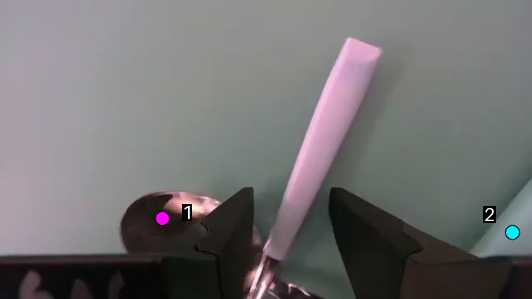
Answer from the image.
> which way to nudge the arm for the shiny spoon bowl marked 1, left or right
left
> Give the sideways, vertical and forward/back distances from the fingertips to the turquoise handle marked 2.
right: 3.4 inches / down: 0.4 inches / back: 0.3 inches
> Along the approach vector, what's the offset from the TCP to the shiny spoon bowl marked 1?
0.2 inches
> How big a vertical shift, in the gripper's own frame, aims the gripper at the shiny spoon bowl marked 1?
down: 0.5 inches
